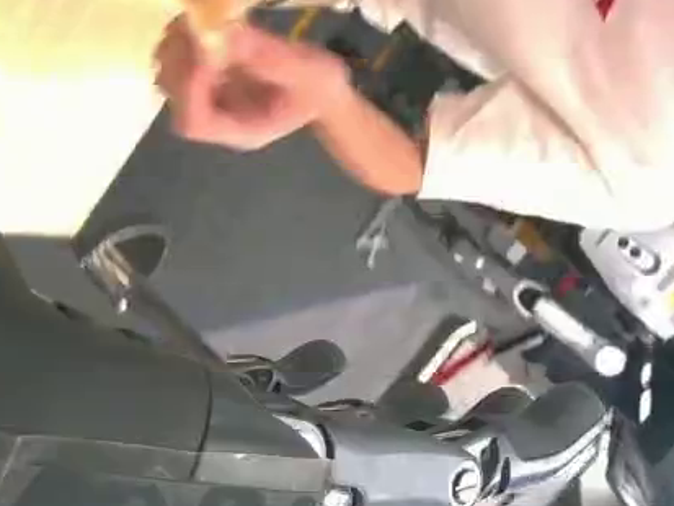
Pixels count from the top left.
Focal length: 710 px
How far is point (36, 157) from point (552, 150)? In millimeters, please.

It comes to 484 millimeters.

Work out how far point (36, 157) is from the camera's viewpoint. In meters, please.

Roughly 0.536 meters from the viewpoint.

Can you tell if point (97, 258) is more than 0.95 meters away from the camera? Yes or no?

Yes.

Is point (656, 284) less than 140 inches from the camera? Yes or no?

Yes.

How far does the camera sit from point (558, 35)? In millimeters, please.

712 millimeters or so.

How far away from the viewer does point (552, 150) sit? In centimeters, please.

It's 72.9 centimeters away.

